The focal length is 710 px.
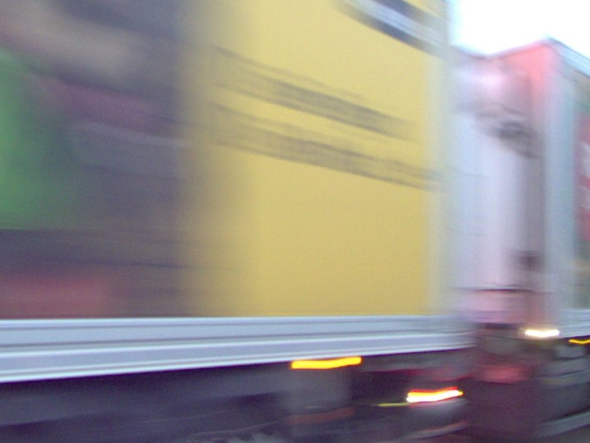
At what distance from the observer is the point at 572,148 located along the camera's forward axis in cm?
705

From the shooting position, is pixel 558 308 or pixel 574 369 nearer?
pixel 558 308

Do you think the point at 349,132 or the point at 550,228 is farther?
the point at 550,228

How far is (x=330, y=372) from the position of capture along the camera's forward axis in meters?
4.72

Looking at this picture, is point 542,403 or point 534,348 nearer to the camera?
point 542,403

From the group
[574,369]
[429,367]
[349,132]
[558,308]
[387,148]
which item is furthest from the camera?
[574,369]

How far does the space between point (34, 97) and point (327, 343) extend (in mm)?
2143

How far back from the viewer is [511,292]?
7.04 meters

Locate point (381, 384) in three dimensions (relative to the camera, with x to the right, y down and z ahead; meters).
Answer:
(0.65, 1.21, 5.55)

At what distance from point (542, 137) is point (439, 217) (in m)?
2.27

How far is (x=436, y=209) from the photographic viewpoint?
204 inches

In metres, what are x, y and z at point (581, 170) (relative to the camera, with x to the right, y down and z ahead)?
(2.58, -0.42, 7.14)

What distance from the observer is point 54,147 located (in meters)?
2.91

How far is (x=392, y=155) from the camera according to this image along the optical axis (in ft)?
15.7

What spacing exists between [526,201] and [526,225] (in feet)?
0.70

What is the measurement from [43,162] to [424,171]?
2.93 m

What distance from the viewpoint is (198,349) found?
3261mm

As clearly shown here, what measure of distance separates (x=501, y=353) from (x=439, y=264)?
2317 mm

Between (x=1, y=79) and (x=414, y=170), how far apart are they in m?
2.98

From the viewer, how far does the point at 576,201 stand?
7020 mm

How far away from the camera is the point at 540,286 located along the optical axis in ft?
22.5

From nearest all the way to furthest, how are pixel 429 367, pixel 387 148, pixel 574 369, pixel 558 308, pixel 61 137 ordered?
pixel 61 137
pixel 387 148
pixel 429 367
pixel 558 308
pixel 574 369

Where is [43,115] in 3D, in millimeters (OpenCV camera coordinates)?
(-1044, -431, 2880)
